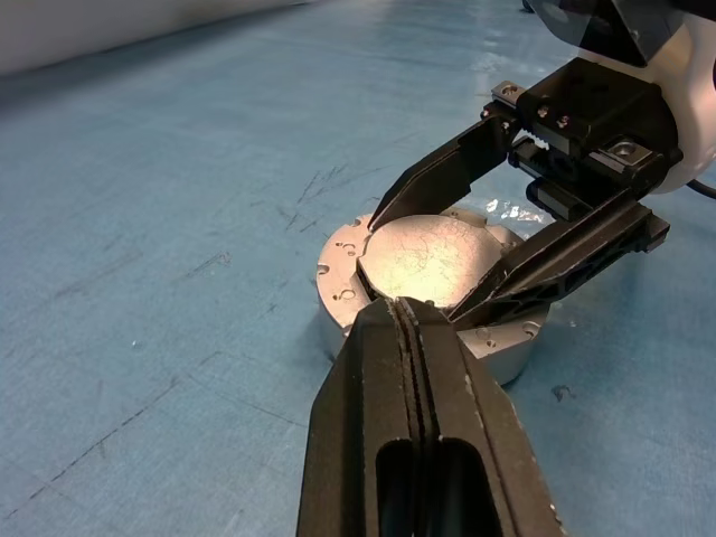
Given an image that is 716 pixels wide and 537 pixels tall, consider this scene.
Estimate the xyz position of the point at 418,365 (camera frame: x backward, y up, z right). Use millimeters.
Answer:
(-73, -15, 10)

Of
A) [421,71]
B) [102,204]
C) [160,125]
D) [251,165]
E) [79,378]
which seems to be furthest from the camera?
[421,71]

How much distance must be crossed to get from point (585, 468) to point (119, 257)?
0.233m

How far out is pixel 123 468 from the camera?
14.8 centimetres

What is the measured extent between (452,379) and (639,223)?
10.4cm

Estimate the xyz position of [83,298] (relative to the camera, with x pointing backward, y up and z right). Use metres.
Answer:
(-0.210, -0.011, -0.132)

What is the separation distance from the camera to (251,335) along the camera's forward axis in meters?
0.194

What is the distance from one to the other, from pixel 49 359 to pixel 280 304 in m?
0.098

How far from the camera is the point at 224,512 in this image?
13.7cm

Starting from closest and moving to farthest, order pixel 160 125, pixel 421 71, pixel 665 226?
pixel 665 226 → pixel 160 125 → pixel 421 71

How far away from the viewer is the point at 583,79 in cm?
15.9

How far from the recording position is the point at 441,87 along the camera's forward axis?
43.8 centimetres

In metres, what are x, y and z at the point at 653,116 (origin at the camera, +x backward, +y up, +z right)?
(-0.147, 0.054, 0.100)

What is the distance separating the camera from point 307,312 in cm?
20.5

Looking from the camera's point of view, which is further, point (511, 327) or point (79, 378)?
point (79, 378)

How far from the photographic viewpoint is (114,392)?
171mm

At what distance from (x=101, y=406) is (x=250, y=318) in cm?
6.7

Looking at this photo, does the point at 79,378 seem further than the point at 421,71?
No

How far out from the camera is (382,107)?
0.396 meters

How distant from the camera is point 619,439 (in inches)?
6.09

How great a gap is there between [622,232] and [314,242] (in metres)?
0.152

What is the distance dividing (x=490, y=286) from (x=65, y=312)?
189mm

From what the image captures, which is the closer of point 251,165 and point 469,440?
point 469,440
